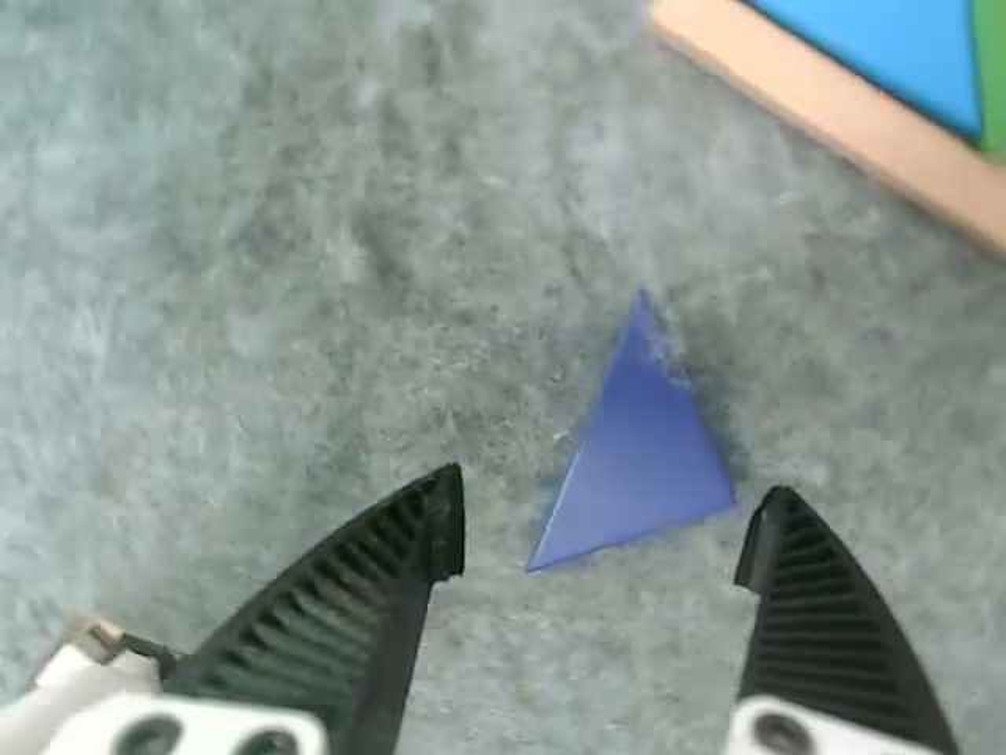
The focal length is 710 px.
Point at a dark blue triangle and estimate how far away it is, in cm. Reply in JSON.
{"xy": [637, 449], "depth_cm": 15.4}
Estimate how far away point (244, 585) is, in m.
0.19
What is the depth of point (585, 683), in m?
0.17
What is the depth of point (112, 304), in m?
0.17
